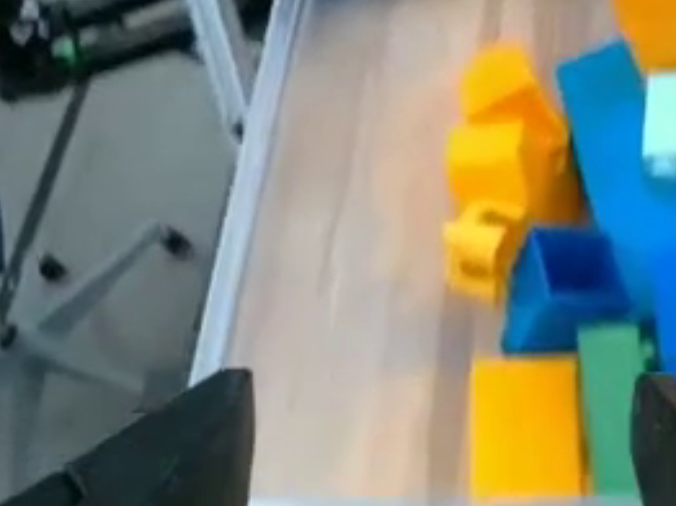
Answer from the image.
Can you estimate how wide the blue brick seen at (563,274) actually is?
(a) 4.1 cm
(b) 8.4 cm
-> a
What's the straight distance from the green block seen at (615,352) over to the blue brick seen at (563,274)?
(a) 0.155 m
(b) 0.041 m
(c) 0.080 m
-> b
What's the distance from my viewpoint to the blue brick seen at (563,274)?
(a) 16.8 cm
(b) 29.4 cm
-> b
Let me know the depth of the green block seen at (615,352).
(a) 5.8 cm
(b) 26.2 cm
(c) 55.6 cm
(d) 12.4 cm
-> b
